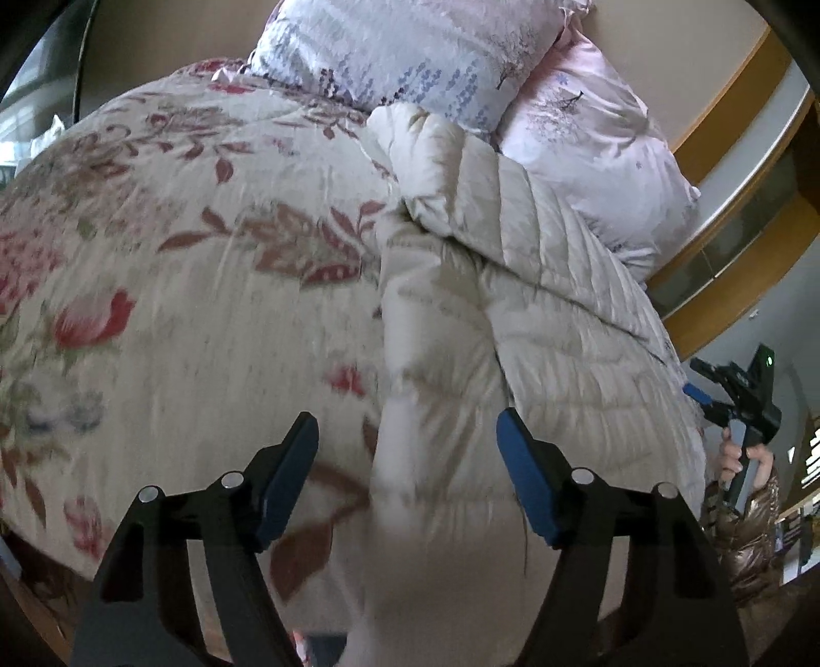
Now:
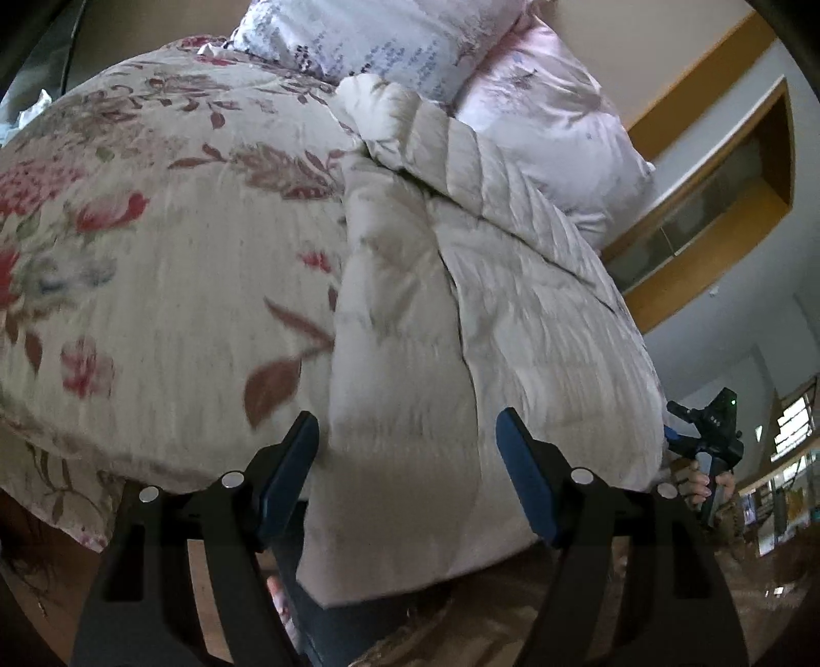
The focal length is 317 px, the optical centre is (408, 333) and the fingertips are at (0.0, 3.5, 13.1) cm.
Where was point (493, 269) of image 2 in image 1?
[554, 361]
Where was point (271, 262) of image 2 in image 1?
[289, 390]
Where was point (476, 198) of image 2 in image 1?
[535, 264]
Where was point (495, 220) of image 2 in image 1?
[554, 288]
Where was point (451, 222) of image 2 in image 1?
[507, 300]
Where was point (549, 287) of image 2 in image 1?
[609, 364]
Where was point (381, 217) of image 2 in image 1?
[427, 323]
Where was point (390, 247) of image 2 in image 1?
[440, 373]
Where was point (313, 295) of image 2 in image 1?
[344, 433]
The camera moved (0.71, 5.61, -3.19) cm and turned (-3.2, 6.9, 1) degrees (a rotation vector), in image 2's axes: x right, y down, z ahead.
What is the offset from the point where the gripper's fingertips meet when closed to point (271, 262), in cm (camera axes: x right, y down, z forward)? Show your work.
Match in image 1: (289, 390)
Lens distortion: too large to triangulate
Depth by eye ≈ 15.1 cm
Right of the camera ≈ -7.1 cm
Down from the camera ≈ -3.7 cm
Offset = (right, down, depth) - fingertips = (-7.1, -3.7, 15.1) - (0.0, 3.5, 13.1) = (-7.1, -7.2, 2.0) cm
Would the fingertips close on that exact spot? no
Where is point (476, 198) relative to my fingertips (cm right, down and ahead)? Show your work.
Match in image 1: (535, 264)
Lens distortion: too large to triangulate
Depth by eye ≈ 27.3 cm
Right of the camera ≈ 6.4 cm
Down from the camera ≈ -12.7 cm
Offset = (right, down, depth) - fingertips = (6.4, -12.7, 27.3) - (0.0, 3.5, 13.1) = (6.4, -16.2, 14.2) cm
Would the fingertips close on that exact spot? no
